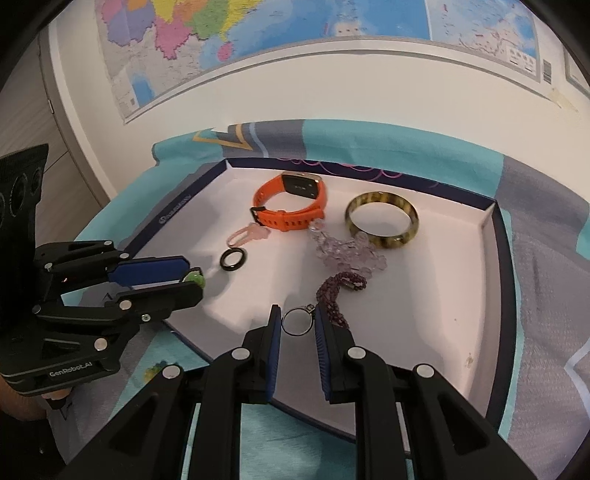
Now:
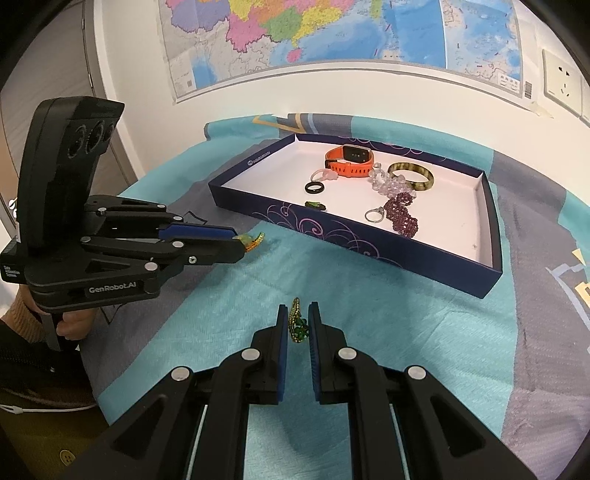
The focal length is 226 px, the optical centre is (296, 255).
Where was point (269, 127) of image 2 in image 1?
[211, 145]
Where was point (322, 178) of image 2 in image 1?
[246, 239]
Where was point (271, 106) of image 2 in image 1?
[211, 119]
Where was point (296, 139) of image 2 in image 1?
[228, 166]
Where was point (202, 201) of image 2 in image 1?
hidden
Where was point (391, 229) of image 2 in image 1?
hidden
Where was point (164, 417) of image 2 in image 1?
on the gripper
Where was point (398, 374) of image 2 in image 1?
on the gripper
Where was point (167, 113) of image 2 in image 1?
[121, 135]
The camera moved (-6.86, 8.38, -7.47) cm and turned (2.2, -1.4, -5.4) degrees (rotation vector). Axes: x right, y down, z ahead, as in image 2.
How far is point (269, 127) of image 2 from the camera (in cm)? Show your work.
Match in image 1: (211, 145)
Lens distortion: too large to triangulate
Depth by eye ≈ 44.8 cm
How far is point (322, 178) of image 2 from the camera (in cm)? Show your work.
Match in image 1: (246, 239)
Lens distortion: small
Without the rotation = (246, 239) rotated by (-2.2, 1.4, 5.4) degrees = (253, 243)
Parallax in x = 253 - 322 = -69 px
Pixels from centre = 253 - 296 = -43 px
Depth = (focal length * move right - pixels from centre * move ahead) / parallax = (226 * (-6.86) - (-43) * (-7.47)) / (-69) = (-1550.36 - 321.21) / (-69) = -1871.57 / (-69) = 27.1 cm
